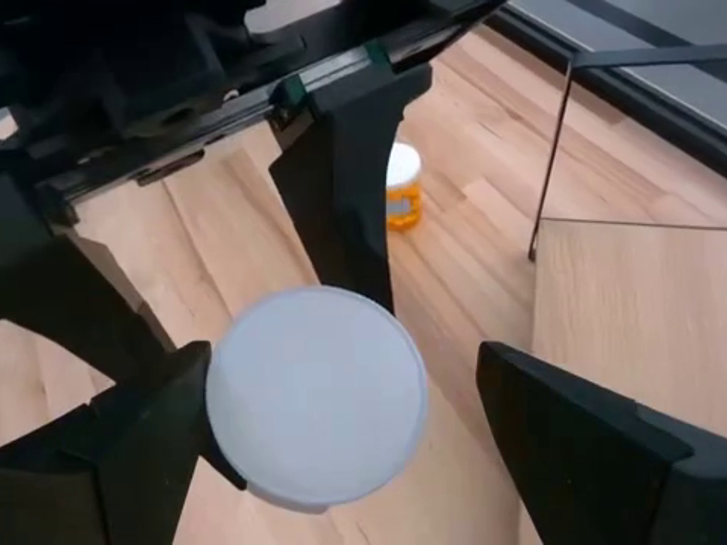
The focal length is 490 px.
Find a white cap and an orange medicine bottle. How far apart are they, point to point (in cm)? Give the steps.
White cap: at (315, 380), depth ≈ 9.9 cm
Orange medicine bottle: at (403, 191), depth ≈ 38.4 cm
Offset across the image ≈ 11.6 cm
Depth offset = 38.4 - 9.9 = 28.5 cm
Straight-line distance = sqrt(offset across the image^2 + depth offset^2) = sqrt(11.6^2 + 28.5^2) = 30.8 cm
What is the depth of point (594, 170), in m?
0.41
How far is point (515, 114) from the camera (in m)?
0.46
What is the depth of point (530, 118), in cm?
45.4
